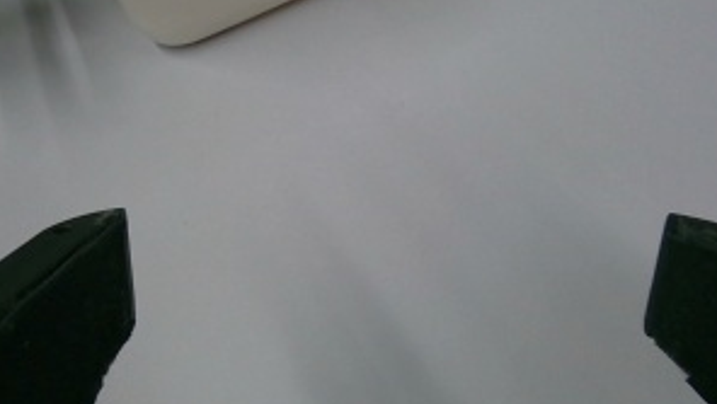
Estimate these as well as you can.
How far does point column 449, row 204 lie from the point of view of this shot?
Approx. 23.3 cm
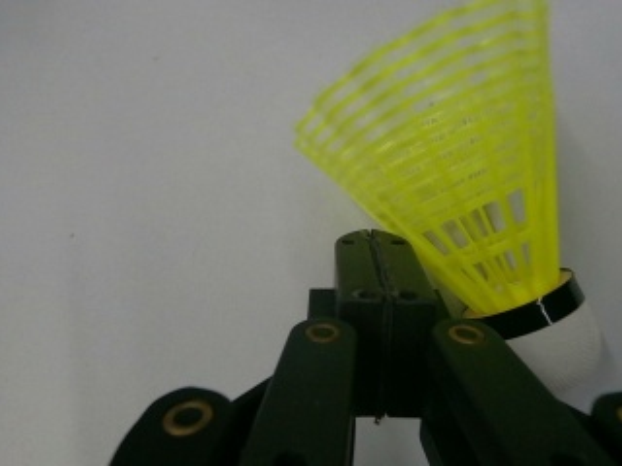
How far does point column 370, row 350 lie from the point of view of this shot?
Approx. 7.4 cm
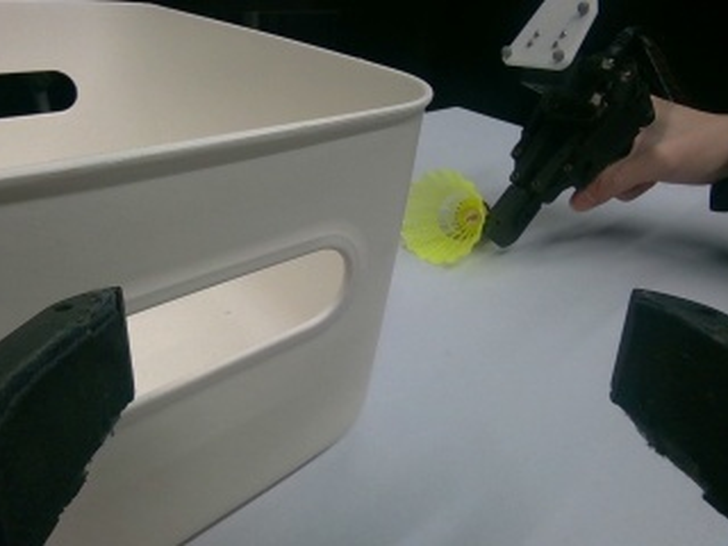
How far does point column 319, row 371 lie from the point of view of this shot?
Approx. 17.8 cm
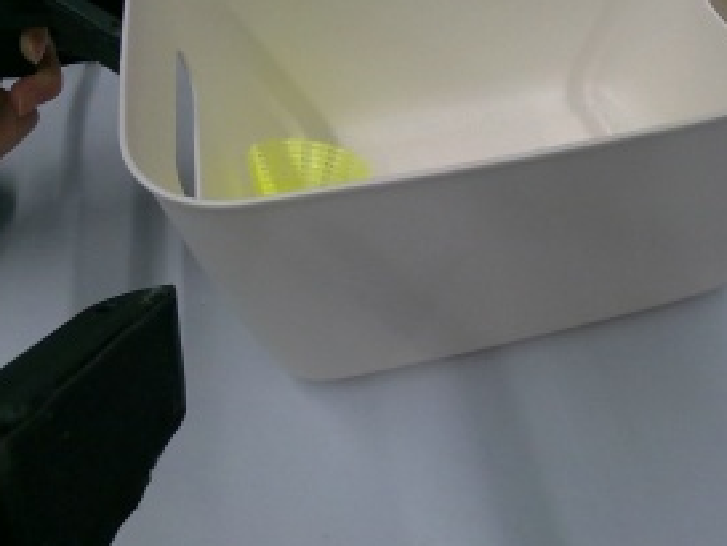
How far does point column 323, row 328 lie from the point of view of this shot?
Approx. 21.9 cm
